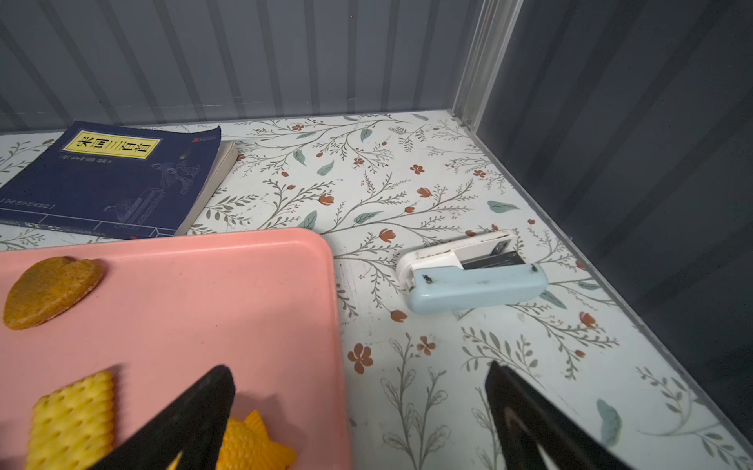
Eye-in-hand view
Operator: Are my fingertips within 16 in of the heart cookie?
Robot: yes
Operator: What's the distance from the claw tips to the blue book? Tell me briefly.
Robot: Distance from the fingertips to the blue book: 11.8 in.
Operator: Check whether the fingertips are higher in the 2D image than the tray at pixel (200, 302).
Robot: No.
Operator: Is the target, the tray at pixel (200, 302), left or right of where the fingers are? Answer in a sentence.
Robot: For alignment with the tray, the direction of travel is left.
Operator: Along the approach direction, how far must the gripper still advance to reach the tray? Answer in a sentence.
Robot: Counting only the direction the gripper points, the tray is ahead of the jaw tips by 3.3 in.
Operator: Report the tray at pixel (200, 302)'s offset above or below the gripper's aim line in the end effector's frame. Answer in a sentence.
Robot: The up/down move of the end effector in its own frame that lines it up with the tray at pixel (200, 302) is 1.5 in down.
